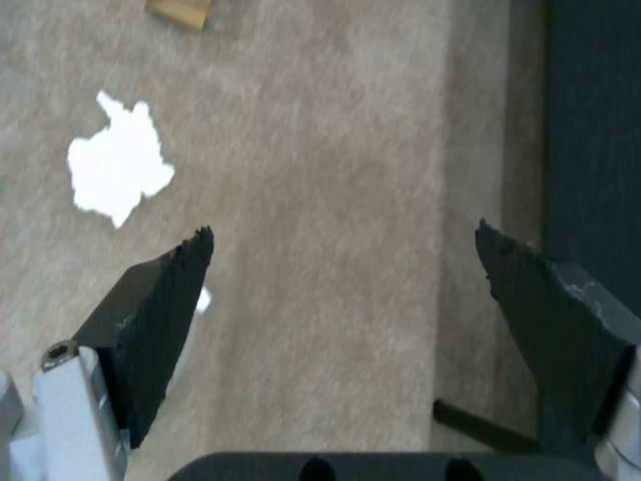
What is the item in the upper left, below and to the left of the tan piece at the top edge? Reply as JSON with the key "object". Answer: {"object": "white scrap with jagged edges, like torn or crumpled paper"}
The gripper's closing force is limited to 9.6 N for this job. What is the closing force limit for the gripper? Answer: 9.6 N
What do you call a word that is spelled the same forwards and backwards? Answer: A palindrome
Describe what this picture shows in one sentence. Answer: Two dark gripper fingers are open above a beige carpet, with a jagged white scrap lying at the left and a dark object along the right edge.
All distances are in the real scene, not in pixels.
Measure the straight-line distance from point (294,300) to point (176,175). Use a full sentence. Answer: The real-world distance between point (294,300) and point (176,175) is approximately 7.9 inches.
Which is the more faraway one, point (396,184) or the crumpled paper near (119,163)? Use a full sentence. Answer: When point (396,184) and the crumpled paper near (119,163) are compared by camera distance, the farther is point (396,184).
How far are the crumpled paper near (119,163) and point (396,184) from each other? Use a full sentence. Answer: The actual distance between the crumpled paper near (119,163) and point (396,184) is close to 15.6 inches.
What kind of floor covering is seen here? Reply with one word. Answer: Carpet
